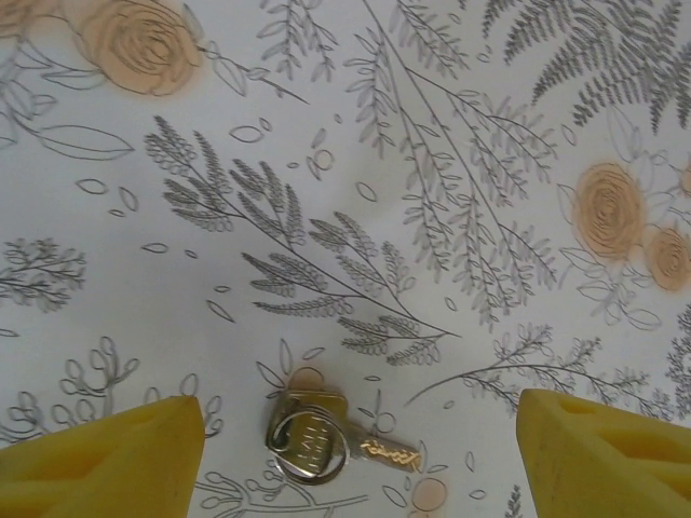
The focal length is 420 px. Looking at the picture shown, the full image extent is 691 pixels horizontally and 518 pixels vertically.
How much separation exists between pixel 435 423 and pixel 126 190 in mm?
117

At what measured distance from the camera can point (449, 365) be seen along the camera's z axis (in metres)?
0.142

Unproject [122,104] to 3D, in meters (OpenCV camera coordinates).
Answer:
(-0.060, -0.041, 0.109)

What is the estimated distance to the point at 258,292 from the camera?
0.395 ft

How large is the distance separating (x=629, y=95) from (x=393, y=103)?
11.3 centimetres

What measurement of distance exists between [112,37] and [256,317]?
0.274 feet

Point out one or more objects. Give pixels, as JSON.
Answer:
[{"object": "silver wire ring", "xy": [324, 442]}]

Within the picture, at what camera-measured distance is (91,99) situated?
10.7cm

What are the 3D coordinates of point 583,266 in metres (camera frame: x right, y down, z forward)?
(0.092, 0.002, 0.164)

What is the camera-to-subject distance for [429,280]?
0.459 feet

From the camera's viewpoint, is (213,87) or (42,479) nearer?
(42,479)

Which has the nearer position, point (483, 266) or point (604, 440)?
point (604, 440)

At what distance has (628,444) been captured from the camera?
7.1 cm

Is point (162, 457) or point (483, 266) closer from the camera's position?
point (162, 457)

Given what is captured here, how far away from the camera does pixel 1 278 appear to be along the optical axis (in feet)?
0.327

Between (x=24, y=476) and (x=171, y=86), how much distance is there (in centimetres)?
9.5

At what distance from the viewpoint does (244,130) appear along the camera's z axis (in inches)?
4.73

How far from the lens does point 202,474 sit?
0.114 m
